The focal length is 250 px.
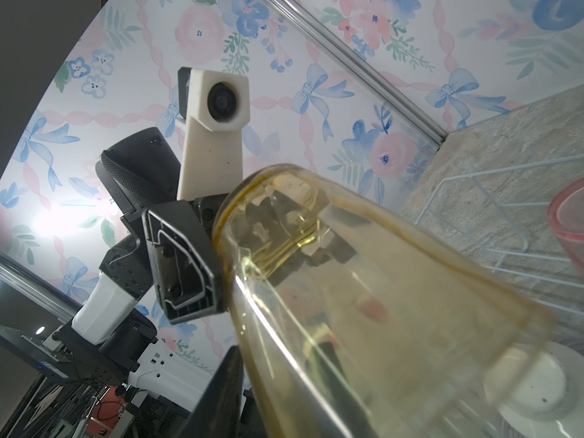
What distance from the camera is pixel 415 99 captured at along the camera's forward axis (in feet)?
2.310

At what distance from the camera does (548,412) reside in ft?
0.579

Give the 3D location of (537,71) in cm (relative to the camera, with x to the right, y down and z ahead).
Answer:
(43.7, -24.8, 46.9)

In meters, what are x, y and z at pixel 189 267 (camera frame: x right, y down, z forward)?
(-0.059, 0.026, 0.136)

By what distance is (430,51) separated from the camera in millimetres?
561

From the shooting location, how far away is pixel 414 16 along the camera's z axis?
522mm

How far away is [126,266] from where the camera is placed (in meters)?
0.248

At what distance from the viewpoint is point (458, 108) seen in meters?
0.641

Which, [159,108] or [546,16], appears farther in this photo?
[159,108]

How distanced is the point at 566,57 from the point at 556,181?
0.222 meters

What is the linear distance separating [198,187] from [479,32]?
23.37 inches

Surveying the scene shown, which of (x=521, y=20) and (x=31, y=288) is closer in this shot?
(x=521, y=20)

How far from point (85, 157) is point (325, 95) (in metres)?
0.682

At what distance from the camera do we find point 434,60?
0.574 meters

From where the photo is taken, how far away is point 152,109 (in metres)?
0.645

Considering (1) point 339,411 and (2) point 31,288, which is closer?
(1) point 339,411

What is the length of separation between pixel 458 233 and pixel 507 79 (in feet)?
1.031

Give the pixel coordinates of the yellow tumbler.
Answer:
(382, 303)
